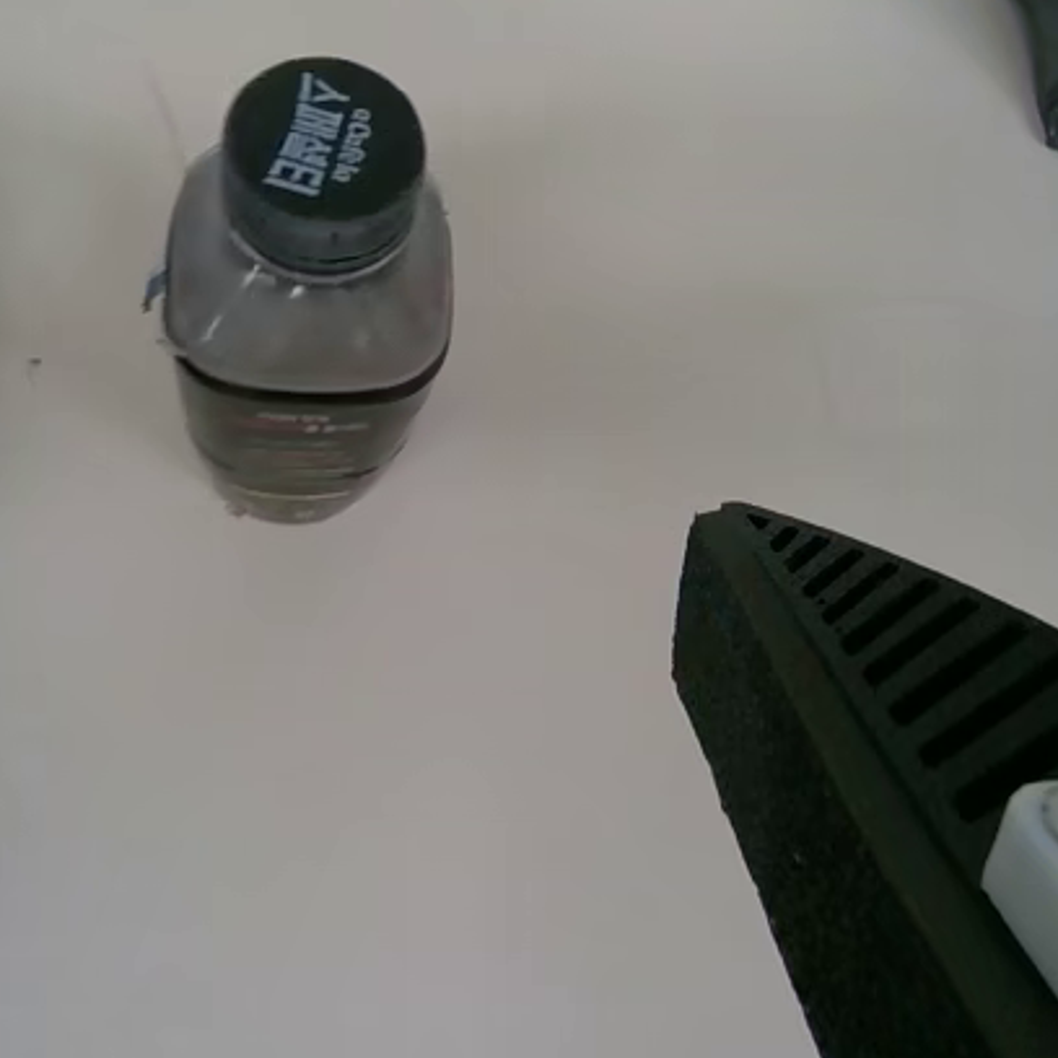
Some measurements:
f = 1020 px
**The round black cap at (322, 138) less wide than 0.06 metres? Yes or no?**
Yes.

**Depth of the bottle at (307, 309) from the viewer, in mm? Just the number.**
209

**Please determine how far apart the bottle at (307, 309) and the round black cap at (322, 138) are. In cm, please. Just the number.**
3.5

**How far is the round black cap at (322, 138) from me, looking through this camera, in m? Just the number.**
0.193

